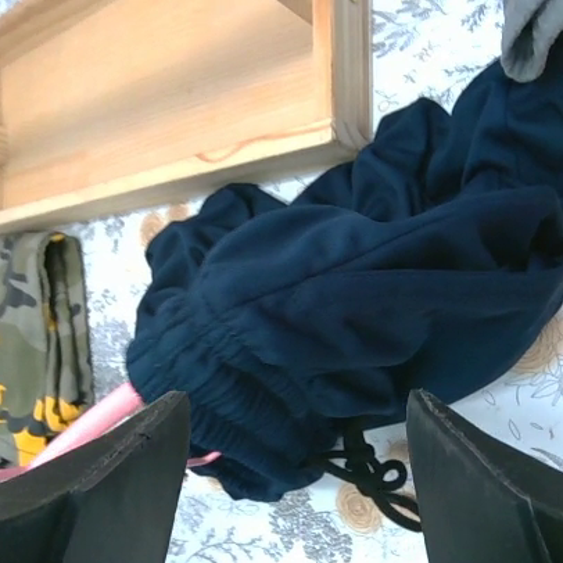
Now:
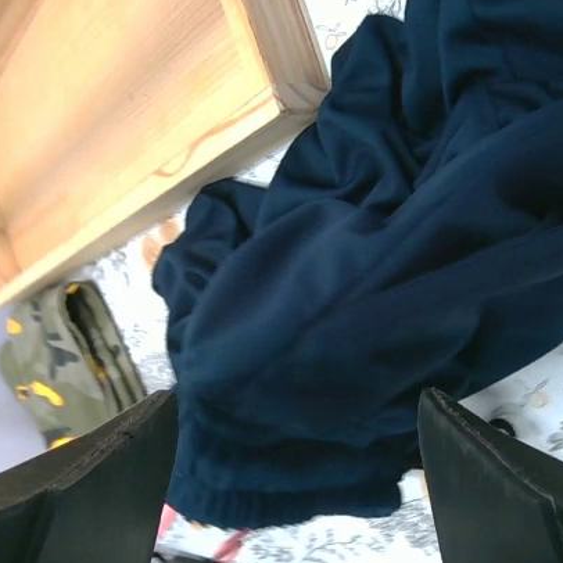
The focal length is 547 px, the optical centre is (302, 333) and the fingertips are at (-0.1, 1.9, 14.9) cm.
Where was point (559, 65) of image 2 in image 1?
[553, 180]
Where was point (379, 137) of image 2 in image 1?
[403, 186]
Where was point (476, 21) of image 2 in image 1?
[506, 129]
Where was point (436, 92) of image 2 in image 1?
[457, 170]
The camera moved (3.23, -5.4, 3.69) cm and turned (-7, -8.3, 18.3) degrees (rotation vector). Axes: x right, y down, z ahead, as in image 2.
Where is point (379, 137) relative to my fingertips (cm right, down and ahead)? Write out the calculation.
In image 1: (403, 186)
Lens distortion: small
With the camera's turn undone = (403, 186) rotated by (7, 8.3, -18.3) degrees = (426, 66)
Parallax in y = 66 − 137 = -71 px
Pixels from centre = 66 − 333 = -267 px
Depth = (focal length × move down − pixels from centre × move ahead) ÷ parallax = (547 × (-5.4) − (-267) × 3.69) ÷ (-71) = (-2953.8 − (-985.23)) ÷ (-71) = -1968.57 ÷ (-71) = 27.7 cm
Right of the camera = (x − centre x) × depth ÷ focal length = (379 − 302) × 27.7 ÷ 547 = 3.9 cm
Down from the camera = (y − centre y) × depth ÷ focal length = (137 − 333) × 27.7 ÷ 547 = -9.9 cm
Offset = (right, down, depth) − fingertips = (3.9, -9.9, 27.7) − (-0.1, 1.9, 14.9) = (4.0, -11.8, 12.8) cm
Would the fingertips close on that exact spot? no
